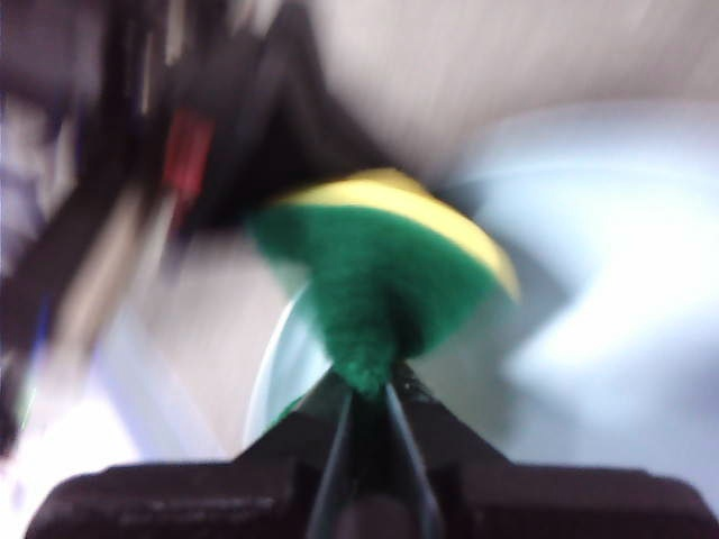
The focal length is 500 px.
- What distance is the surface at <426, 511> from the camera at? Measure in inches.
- approximately 2.8 in
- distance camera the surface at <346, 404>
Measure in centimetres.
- approximately 10.1 cm
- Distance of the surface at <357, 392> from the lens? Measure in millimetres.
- approximately 111 mm
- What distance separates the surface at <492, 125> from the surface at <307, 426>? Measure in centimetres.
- approximately 29.0 cm
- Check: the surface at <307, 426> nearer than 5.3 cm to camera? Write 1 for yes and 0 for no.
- 0
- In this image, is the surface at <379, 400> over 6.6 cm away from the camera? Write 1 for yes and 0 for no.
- 1
